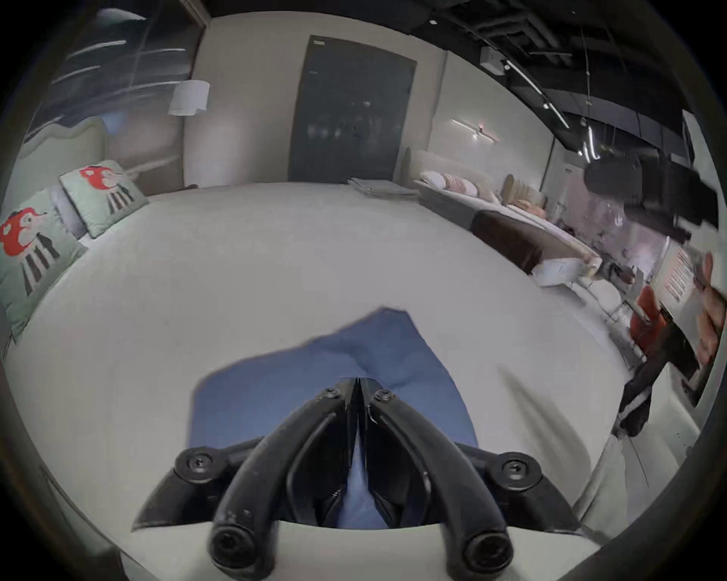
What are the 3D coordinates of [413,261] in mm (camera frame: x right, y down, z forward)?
(104, -59, 446)

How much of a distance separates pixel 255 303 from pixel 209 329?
72 mm

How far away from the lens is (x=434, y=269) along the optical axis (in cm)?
43.6

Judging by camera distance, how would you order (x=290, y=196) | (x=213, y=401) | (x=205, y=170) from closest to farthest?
(x=213, y=401), (x=290, y=196), (x=205, y=170)

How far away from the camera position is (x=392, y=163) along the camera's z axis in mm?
2656

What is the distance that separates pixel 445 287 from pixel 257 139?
2700 mm

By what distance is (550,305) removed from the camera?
0.423 m

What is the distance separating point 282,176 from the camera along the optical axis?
2293 millimetres

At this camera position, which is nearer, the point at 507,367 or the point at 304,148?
the point at 507,367

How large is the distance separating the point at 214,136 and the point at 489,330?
117.24 inches

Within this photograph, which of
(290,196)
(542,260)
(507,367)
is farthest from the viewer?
(542,260)

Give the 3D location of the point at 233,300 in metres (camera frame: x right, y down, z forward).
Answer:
(-0.181, 0.014, 0.262)

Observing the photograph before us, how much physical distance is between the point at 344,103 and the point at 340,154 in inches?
27.22

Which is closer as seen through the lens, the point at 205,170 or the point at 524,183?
the point at 205,170

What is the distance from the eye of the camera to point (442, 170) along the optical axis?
2621mm

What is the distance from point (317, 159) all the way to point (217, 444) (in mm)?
2847

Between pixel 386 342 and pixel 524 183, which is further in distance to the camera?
pixel 524 183

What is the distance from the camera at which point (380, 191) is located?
0.941m

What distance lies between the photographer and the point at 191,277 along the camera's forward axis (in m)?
0.282

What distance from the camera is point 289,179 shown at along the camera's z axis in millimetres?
2351

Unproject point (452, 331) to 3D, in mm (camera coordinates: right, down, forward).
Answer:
(125, 59, 286)

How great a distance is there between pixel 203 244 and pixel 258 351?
1.083 ft

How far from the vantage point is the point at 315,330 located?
248mm
